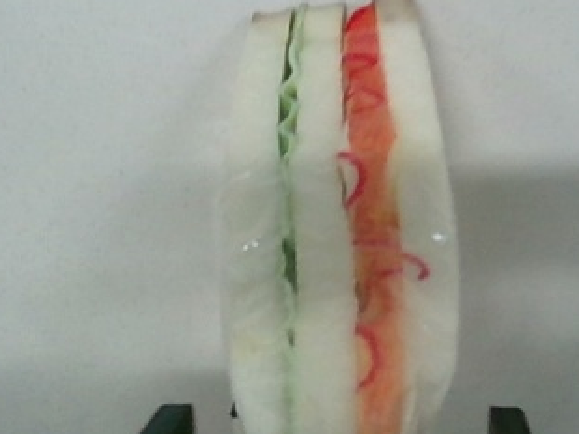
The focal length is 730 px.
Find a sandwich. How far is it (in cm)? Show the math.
Pixel: (340, 289)
Endpoints: (223, 319), (458, 314)
Size in the image = sqrt((458 - 223)^2 + (319 - 314)^2) = 235 px
True size ≈ 5.0 cm
Distance from the camera = focal length * true size / size in the image = 730 * 5.0 / 235 = 15.5 cm
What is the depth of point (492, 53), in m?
0.212
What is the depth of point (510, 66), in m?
0.214
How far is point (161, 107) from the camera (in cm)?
21.0
